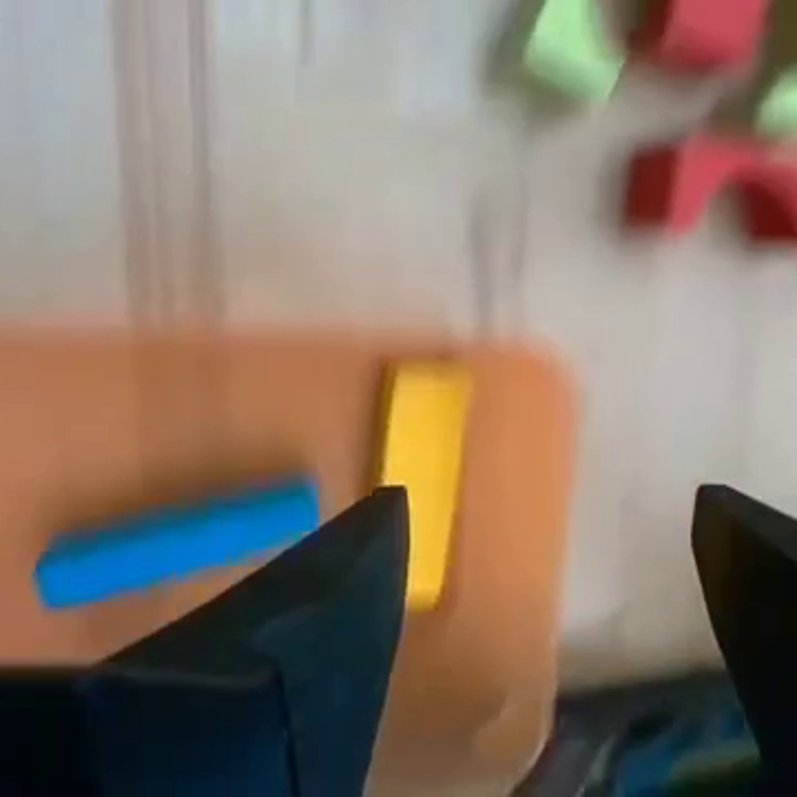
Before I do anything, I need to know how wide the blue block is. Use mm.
Approx. 20 millimeters.

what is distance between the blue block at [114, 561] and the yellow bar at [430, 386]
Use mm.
Approx. 103 millimeters.

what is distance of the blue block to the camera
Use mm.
Approx. 201 millimeters.

